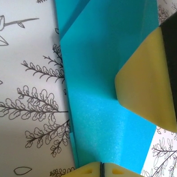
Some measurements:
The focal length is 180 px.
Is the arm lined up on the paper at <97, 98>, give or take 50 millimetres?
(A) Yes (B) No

A

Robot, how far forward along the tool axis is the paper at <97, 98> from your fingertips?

0.7 inches

